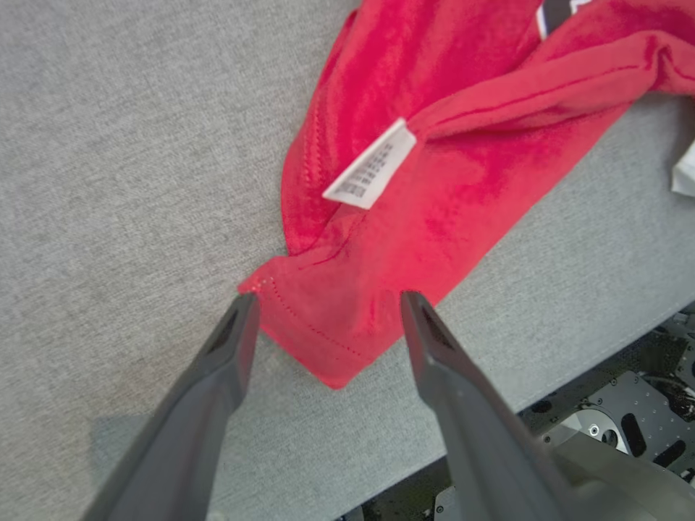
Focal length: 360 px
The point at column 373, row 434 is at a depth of 15.1 centimetres.
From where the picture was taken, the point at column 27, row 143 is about 12.0 centimetres away.
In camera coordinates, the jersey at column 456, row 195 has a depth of 14.0 centimetres.
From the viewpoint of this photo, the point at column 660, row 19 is 13.9 centimetres away.
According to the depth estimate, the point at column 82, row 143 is 12.3 centimetres from the camera.
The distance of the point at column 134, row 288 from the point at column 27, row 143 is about 6.4 centimetres.
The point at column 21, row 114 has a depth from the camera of 12.0 centimetres.
